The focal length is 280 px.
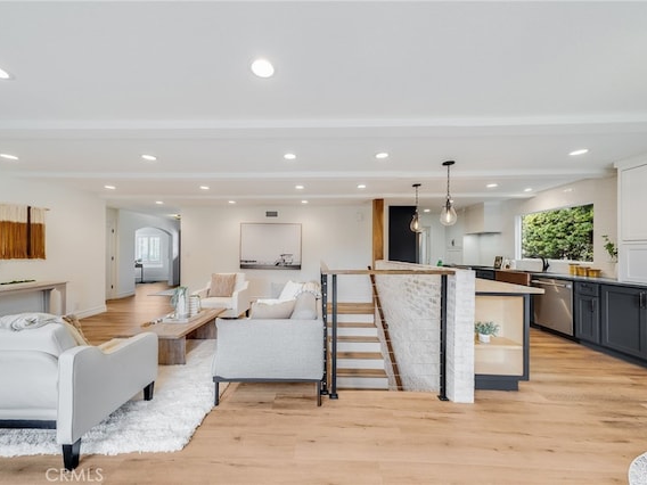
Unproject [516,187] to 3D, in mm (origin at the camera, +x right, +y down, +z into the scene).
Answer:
(3568, -1020, 5290)

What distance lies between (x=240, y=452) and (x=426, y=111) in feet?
9.83

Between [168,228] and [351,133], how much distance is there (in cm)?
1015

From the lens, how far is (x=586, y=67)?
74.5 inches

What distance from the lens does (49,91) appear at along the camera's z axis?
2.17 m

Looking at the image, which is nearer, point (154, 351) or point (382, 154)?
point (154, 351)

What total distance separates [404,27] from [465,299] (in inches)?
83.5

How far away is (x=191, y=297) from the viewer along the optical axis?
4096 mm

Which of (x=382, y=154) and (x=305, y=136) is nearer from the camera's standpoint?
(x=305, y=136)

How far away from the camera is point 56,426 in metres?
1.72

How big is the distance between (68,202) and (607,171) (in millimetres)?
9219

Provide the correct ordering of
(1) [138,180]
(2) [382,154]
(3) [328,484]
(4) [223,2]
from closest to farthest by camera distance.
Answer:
(4) [223,2], (3) [328,484], (2) [382,154], (1) [138,180]

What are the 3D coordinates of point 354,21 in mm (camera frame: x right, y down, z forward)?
(165, -1179, 1511)

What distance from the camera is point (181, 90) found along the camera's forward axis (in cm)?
216

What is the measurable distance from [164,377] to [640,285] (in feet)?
18.2

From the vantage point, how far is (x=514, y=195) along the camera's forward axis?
5.90 metres

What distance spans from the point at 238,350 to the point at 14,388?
53.6 inches

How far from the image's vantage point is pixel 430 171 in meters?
4.27

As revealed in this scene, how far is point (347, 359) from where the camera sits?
4.09 meters

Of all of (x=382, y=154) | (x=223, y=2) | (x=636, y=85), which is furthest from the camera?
(x=382, y=154)

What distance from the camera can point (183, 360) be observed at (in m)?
3.32

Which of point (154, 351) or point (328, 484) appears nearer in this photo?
point (328, 484)

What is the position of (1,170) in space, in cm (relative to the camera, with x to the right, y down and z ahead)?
(-491, -110, 426)
